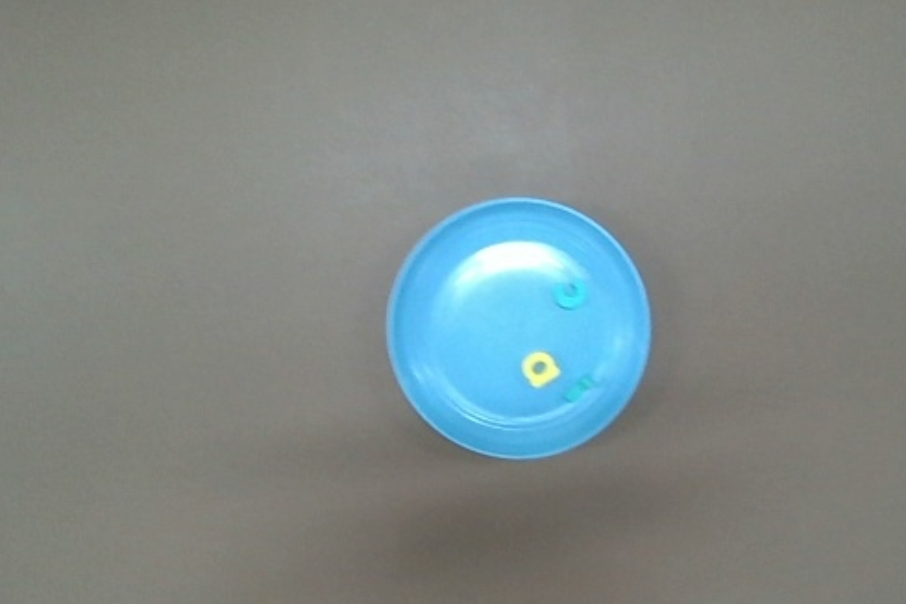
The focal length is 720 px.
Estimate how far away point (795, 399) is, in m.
0.58
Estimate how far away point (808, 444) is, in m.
0.59
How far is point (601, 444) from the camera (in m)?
0.58
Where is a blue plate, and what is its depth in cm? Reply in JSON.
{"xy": [468, 331], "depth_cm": 55.9}
